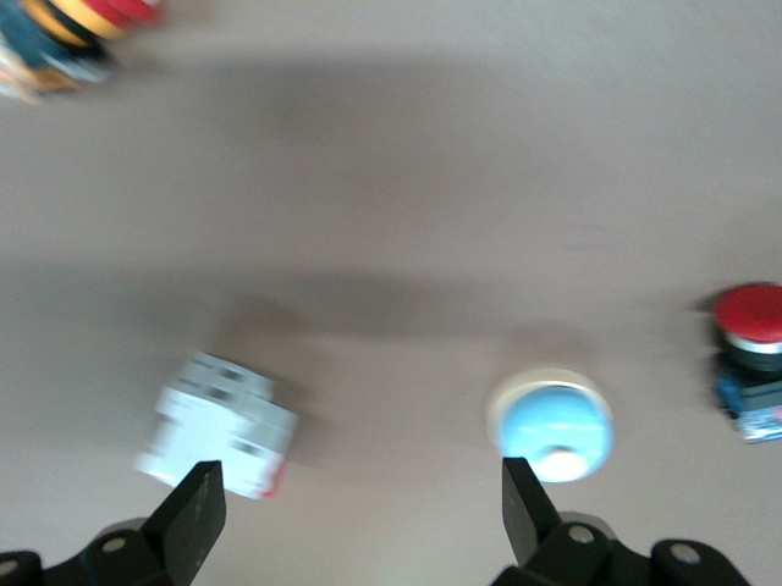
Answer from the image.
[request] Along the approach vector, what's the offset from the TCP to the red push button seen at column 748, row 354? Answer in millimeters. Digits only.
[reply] 62
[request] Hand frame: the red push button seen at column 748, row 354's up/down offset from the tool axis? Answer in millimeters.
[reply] 24 up
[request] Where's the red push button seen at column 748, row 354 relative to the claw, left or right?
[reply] right
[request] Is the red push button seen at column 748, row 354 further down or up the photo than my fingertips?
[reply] up
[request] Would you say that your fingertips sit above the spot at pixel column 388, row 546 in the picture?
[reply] yes
